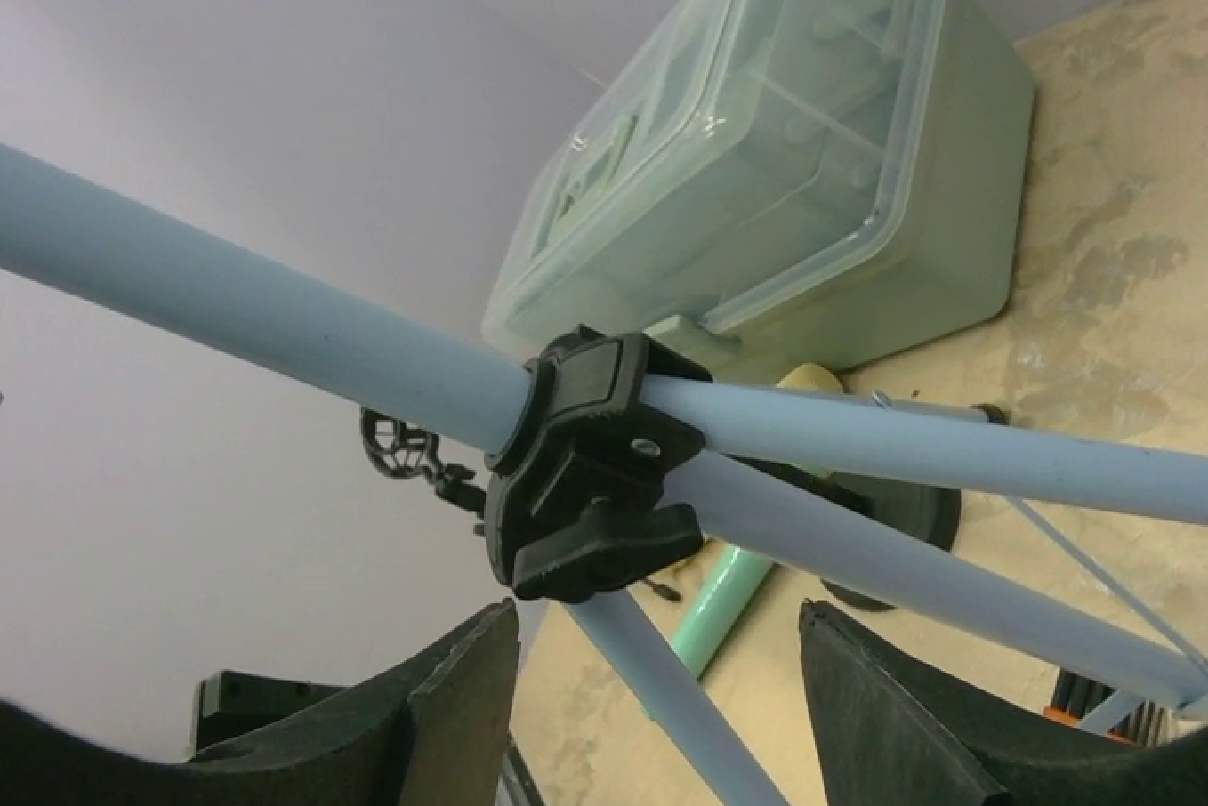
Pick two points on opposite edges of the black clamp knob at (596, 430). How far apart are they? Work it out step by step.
Actual size ≈ 5.0 cm
Edge pixels: (590, 596), (601, 334)
Size in the image = √((601 - 590)² + (596 - 334)²) = 262 px
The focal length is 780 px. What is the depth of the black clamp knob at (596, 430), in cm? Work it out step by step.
Distance = focal length · actual size / size in the image = 780 · 5.0 / 262 = 14.9 cm
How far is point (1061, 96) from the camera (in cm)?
48.1
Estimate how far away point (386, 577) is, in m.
0.83
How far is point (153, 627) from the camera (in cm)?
74.7
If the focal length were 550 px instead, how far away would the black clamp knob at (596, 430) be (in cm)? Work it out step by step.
Distance = focal length · actual size / size in the image = 550 · 5.0 / 262 = 10.5 cm
